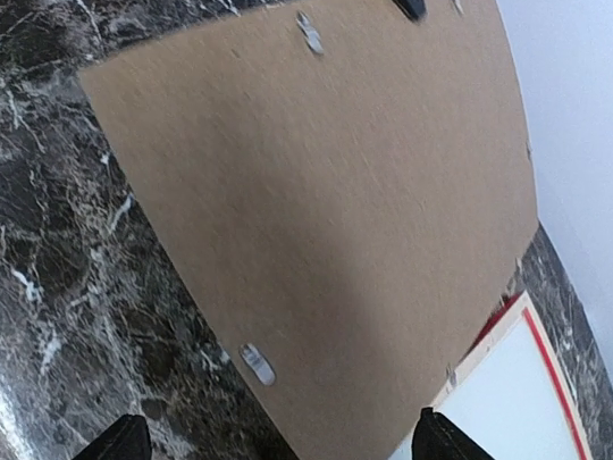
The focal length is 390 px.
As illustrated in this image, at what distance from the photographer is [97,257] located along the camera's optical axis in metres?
0.245

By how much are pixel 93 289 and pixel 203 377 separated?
9.8 cm

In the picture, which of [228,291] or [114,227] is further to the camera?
[114,227]

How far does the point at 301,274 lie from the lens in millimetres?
175

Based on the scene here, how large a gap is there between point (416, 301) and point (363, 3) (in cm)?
17.9

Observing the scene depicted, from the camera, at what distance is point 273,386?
0.552 ft

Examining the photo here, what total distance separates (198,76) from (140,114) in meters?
0.028

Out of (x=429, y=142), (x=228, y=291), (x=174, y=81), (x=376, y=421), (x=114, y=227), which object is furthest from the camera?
(x=114, y=227)

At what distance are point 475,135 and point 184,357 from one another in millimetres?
271

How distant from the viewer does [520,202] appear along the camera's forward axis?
14.15 inches

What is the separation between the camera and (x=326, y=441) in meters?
0.189

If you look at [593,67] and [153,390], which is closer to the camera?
[153,390]

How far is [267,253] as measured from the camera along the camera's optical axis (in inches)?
6.50

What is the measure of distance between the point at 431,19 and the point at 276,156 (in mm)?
172

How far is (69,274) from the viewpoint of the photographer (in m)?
0.231

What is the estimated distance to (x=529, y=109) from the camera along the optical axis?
1.701 ft

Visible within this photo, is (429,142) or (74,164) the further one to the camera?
(74,164)

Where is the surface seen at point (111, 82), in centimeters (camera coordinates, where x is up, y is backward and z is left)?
(5.3, -11.9, 6.8)

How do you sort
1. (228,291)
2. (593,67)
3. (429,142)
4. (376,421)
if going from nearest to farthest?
(228,291), (376,421), (429,142), (593,67)

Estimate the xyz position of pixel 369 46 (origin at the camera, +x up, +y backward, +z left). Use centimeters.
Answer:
(10.3, -20.0, -3.6)

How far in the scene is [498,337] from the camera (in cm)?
36.3

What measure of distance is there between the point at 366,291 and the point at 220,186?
3.78 inches

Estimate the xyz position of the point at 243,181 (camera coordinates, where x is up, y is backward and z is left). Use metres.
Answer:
(0.020, -0.157, 0.026)
